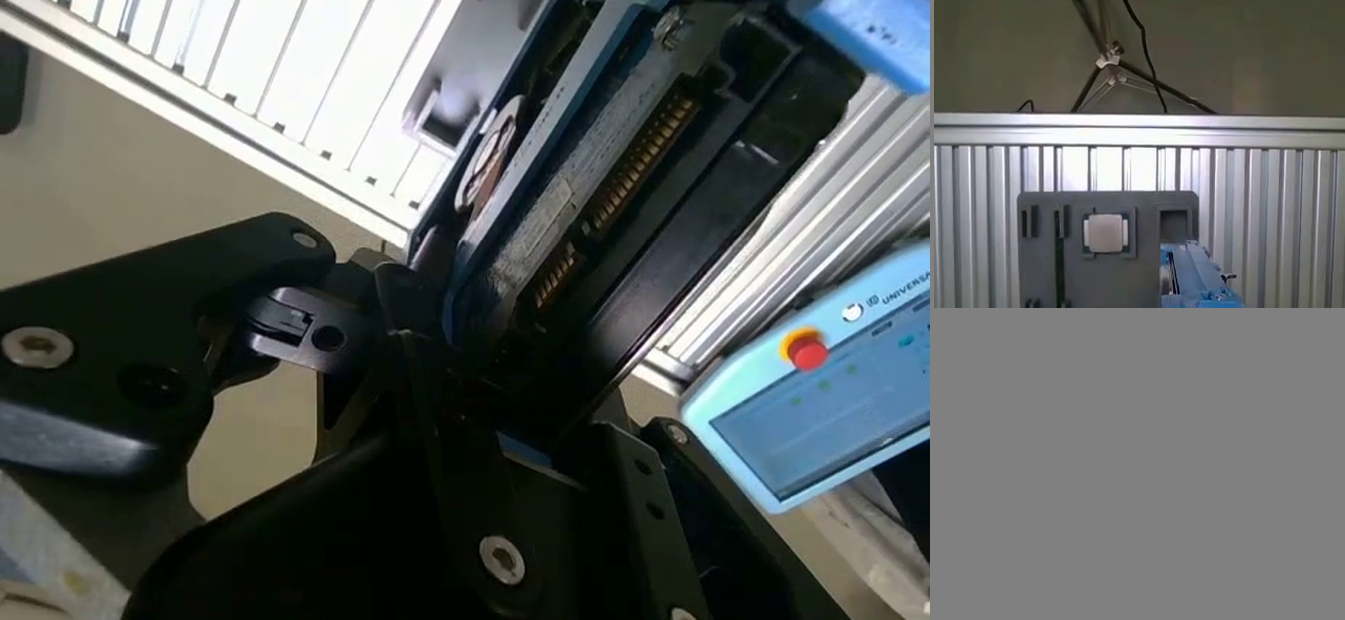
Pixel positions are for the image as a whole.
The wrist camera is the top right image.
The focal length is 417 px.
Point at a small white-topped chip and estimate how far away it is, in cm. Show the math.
Position in the image: (1105, 233)
Opposite edges: (1083, 234), (1128, 234)
Apparent span = 1128 − 1083 = 45 px
Actual span ≈ 5.0 cm
Distance = focal length × actual span ÷ apparent span = 417 × 5.0 ÷ 45 = 46.3 cm
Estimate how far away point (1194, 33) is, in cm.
126.3
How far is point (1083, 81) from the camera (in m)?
1.277
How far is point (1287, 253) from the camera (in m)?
0.482
